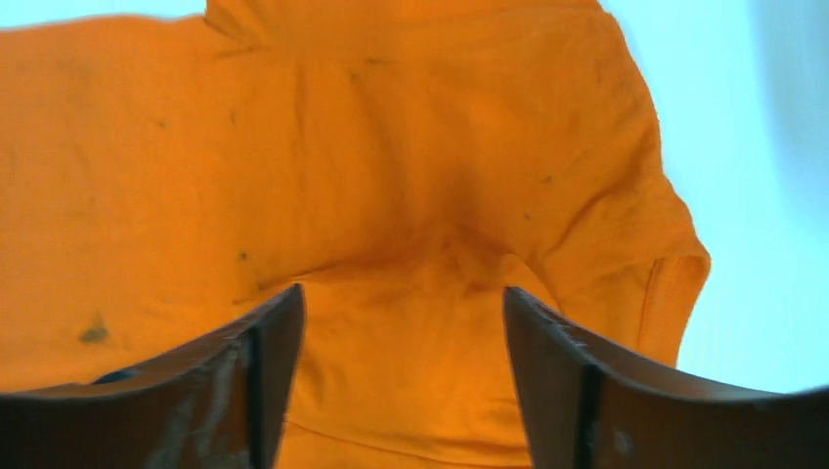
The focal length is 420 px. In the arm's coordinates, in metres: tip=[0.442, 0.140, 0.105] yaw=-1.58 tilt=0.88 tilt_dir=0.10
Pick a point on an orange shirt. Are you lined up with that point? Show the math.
Orange shirt: pixel (387, 151)
Going straight down, the gripper lands at: (425, 276)
Offset right in the image ≈ -0.021 m
Offset up in the image ≈ 0.068 m
Image right, in the arm's axes = (cos(yaw), sin(yaw)) = (cos(-1.58), sin(-1.58)) = (-0.009, -1.000)
Image up, in the arm's axes = (-sin(yaw), cos(yaw)) = (1.000, -0.009)
Move = offset right × image right + offset up × image up = -0.021 × (-0.009, -1.000) + 0.068 × (1.000, -0.009) = (0.068, 0.020) m
Goal = tip + move = (0.442, 0.140) + (0.068, 0.020) = (0.510, 0.160) m
Length of the move = √(0.068² + 0.020²) = 0.071 m
Lined up (within 0.02 m)? 0.071 ≥ 0.02, so no
